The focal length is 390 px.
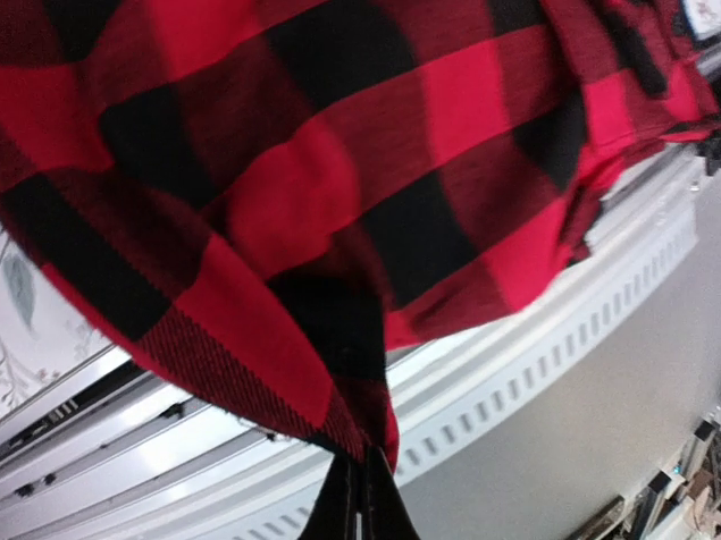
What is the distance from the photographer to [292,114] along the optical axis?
0.374 ft

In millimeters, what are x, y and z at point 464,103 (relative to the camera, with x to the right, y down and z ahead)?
(38, -60, 127)

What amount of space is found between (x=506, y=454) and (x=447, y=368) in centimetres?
9.8

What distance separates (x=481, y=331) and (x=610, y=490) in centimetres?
34.1

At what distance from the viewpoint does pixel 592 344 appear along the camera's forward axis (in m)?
0.20

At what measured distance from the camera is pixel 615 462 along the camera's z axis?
292 mm

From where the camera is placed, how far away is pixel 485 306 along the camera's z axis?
0.476 feet

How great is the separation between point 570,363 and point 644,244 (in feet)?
0.29

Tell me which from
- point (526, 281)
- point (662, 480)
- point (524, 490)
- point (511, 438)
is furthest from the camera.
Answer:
point (662, 480)

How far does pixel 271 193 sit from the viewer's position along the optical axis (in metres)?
0.12

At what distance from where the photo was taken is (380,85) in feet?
0.38

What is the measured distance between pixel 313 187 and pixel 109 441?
0.464ft

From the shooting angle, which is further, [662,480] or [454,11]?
[662,480]

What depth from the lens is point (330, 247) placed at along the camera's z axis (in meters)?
0.13

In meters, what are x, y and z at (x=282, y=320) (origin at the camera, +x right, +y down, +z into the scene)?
(-0.021, 0.014, 0.103)

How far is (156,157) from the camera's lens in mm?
106

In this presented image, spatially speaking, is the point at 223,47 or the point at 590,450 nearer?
the point at 223,47

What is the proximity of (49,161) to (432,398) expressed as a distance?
17.9 cm

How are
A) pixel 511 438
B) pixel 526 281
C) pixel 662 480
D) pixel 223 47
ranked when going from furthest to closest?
pixel 662 480 → pixel 511 438 → pixel 526 281 → pixel 223 47

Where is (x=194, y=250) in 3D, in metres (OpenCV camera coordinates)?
(-0.047, -0.006, 0.103)

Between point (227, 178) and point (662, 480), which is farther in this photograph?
point (662, 480)

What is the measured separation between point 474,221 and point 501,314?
0.04 meters

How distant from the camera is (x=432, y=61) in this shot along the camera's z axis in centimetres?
11.6
